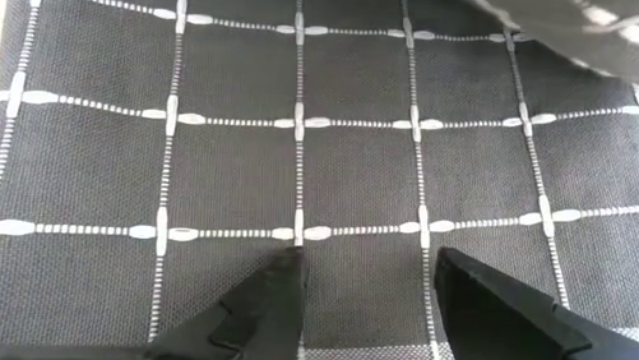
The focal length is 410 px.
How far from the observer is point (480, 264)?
0.09m

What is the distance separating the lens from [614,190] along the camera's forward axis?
13.4cm

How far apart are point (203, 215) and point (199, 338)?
58mm

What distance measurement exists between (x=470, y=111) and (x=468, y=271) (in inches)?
2.74

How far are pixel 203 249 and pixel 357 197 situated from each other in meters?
0.05

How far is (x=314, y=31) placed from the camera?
0.14 meters

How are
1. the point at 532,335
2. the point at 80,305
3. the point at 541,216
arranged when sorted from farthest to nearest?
1. the point at 541,216
2. the point at 80,305
3. the point at 532,335

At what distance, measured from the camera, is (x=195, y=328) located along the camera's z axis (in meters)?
0.06

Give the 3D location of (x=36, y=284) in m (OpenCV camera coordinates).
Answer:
(-0.072, 0.026, 0.103)

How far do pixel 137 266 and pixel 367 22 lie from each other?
0.350 ft

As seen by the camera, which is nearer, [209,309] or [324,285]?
[209,309]

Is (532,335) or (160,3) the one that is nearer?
(532,335)

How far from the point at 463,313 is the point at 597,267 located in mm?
70

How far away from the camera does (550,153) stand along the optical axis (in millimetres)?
135

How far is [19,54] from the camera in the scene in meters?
0.12

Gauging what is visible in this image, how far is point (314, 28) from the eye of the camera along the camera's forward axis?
5.52 inches

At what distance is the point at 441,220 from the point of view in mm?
125

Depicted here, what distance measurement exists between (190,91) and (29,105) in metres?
0.04

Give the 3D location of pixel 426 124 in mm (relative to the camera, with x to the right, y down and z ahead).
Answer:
(35, -18, 135)

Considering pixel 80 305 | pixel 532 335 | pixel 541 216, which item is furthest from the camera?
pixel 541 216

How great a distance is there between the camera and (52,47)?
121 millimetres

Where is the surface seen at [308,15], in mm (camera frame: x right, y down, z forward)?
(-4, -55, 141)

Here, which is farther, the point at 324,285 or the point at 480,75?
the point at 480,75
